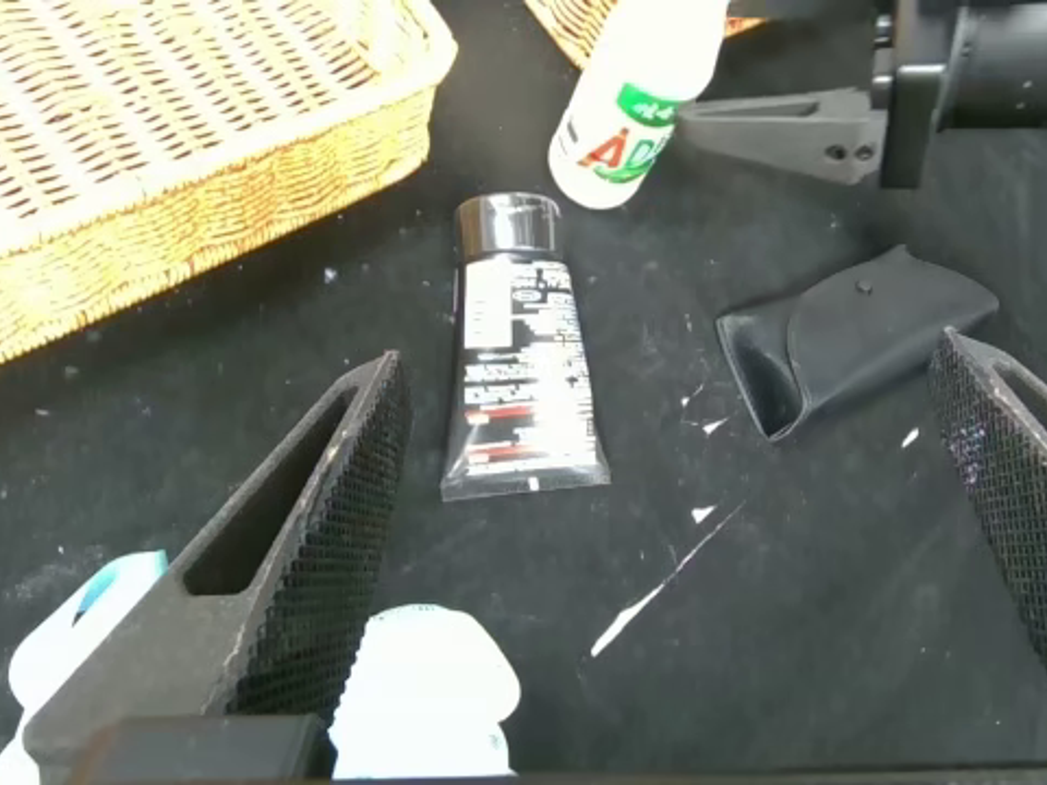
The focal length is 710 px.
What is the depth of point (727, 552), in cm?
33.2
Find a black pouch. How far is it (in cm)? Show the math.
Location: (823, 345)
Endpoints: (834, 276), (887, 383)
Span in the image = √((887 - 834)² + (383 - 276)²) = 119 px
Physical span ≈ 6.5 cm
Depth = focal length × physical span / span in the image = 710 × 6.5 / 119 = 38.8 cm
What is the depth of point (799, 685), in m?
0.321
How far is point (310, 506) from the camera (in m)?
0.084
